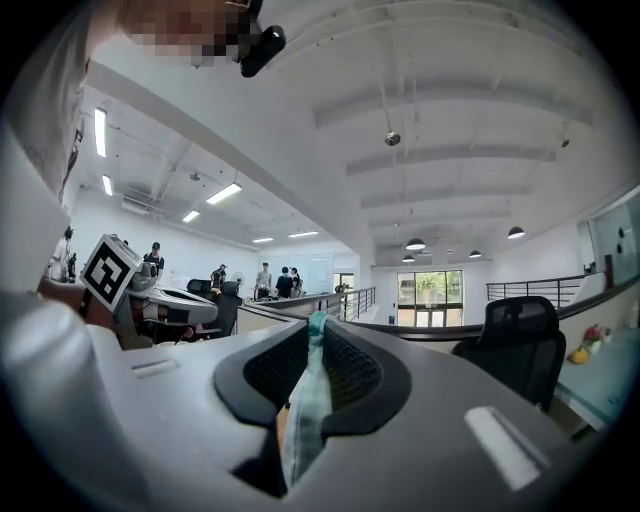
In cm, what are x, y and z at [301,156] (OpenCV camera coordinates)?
(-23.4, -121.3, 177.0)

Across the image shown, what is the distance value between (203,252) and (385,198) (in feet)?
22.07

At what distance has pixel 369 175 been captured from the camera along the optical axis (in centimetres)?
332.2

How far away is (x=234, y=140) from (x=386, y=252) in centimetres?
696.7

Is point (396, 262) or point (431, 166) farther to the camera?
point (396, 262)

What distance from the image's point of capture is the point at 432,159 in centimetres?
238.4

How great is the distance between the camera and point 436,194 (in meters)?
3.48

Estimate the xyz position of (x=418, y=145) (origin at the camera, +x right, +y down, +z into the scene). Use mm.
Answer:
(1962, -2074, 2321)

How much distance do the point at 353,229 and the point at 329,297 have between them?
1970mm

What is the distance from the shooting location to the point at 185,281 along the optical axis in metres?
4.32

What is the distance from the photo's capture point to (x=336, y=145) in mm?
2587

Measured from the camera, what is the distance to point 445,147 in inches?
85.70

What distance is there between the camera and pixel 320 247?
5.99 metres

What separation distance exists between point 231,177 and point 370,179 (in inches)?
134.75

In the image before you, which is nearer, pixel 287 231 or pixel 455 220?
pixel 455 220

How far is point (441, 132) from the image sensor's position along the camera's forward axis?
187.4 cm

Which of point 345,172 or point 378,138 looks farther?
point 345,172

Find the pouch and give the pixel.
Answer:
(305,421)
